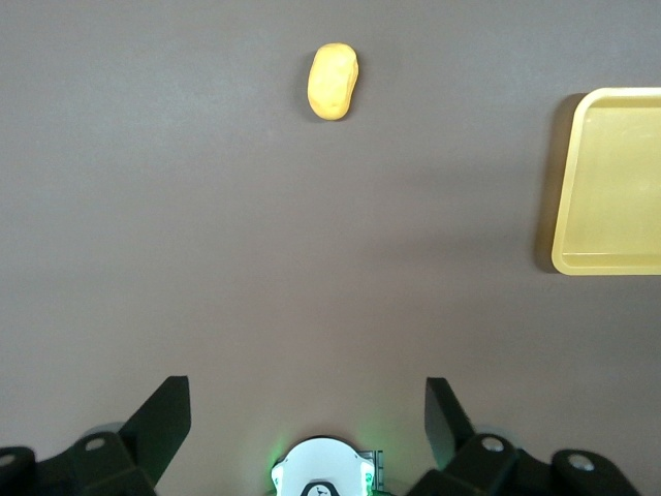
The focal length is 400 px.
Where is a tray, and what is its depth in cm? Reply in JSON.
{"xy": [609, 212], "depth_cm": 58.9}
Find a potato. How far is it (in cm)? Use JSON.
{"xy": [334, 71], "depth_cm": 48.8}
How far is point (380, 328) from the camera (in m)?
0.643
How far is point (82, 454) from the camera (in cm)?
10.1
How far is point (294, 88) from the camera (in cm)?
54.6
